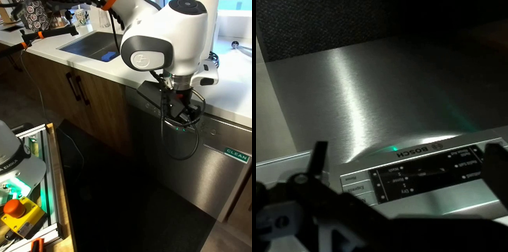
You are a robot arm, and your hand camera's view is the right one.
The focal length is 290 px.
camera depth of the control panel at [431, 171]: 29 centimetres
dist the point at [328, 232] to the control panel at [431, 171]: 21 centimetres
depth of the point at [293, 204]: 11 centimetres
